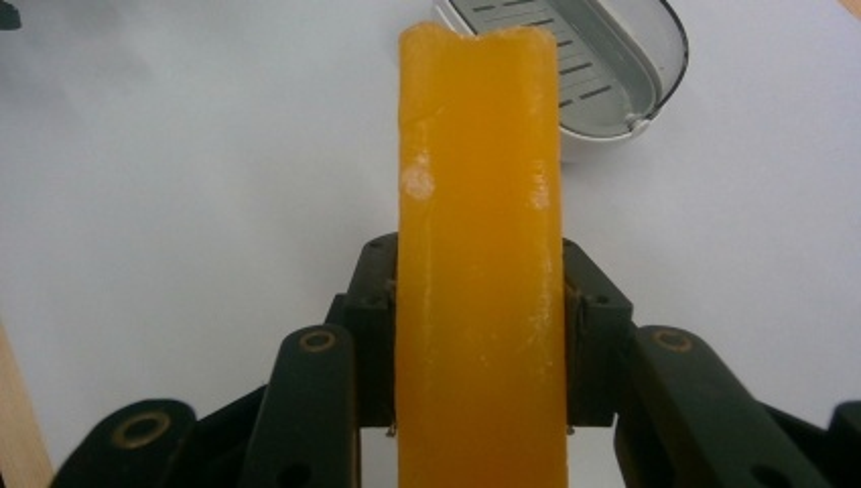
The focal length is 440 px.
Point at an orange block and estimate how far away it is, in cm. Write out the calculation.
Position in the image: (480, 350)
Edges: (399, 256), (561, 256)
Size in pixels = 561 - 399 = 162 px
True size: about 2.9 cm
Depth = focal length * true size / size in pixels = 440 * 2.9 / 162 = 7.9 cm
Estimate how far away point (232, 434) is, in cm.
6.5
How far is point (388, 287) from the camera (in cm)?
8.3
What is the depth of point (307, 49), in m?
0.26
